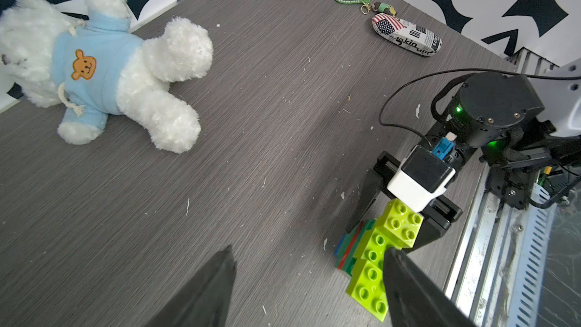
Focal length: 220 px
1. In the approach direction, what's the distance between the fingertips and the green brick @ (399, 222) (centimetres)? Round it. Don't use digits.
Nine centimetres.
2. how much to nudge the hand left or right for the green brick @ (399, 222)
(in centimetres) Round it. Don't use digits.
Nine centimetres to the right.
